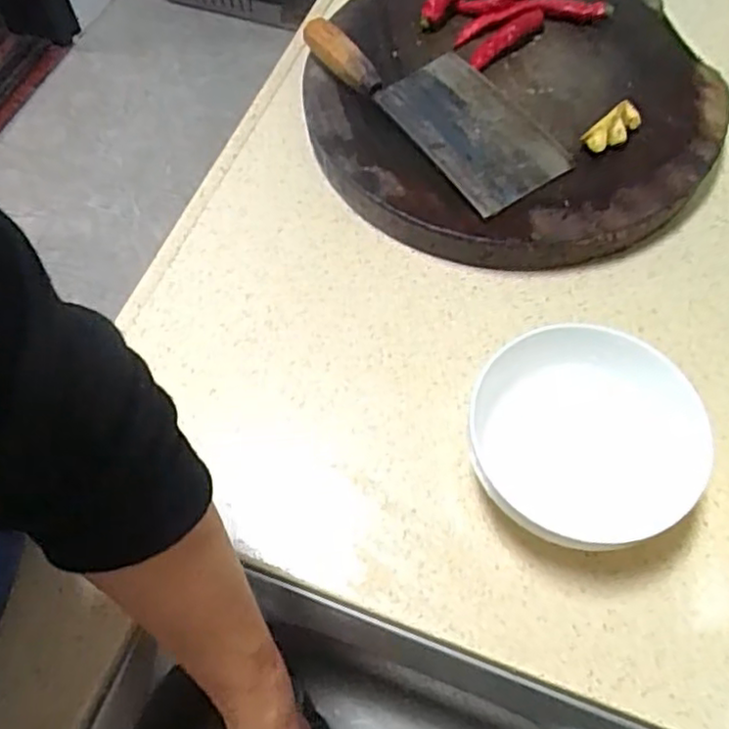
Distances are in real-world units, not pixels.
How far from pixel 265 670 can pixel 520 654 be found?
166 mm

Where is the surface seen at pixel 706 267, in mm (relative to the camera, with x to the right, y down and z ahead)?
(290, -82, 581)

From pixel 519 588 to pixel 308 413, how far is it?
195 millimetres

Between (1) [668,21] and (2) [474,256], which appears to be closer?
(2) [474,256]

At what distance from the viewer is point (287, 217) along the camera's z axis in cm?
61.2

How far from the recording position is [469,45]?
63.9 cm

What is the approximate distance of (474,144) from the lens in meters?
0.582

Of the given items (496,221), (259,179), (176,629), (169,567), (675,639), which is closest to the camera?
(169,567)

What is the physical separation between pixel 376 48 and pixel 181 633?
54.7 cm

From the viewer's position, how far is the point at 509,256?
0.565m

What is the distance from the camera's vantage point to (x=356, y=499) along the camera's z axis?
49.3 centimetres

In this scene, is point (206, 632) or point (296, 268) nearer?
point (206, 632)

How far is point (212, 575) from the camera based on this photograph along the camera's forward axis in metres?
0.332

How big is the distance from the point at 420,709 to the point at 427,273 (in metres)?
0.375

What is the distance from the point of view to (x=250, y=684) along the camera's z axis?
0.386 metres

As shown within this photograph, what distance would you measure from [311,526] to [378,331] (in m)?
0.164

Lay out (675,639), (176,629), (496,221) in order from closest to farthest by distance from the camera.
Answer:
(176,629), (675,639), (496,221)

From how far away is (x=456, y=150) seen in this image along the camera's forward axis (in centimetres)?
58.0

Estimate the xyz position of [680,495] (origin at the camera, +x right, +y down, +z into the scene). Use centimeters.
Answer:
(18.8, 7.8, 40.9)

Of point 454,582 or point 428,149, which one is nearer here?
point 454,582

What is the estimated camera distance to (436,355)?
543mm

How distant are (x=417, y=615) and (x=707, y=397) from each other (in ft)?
0.907

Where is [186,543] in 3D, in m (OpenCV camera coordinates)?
(-0.081, 0.081, 0.309)
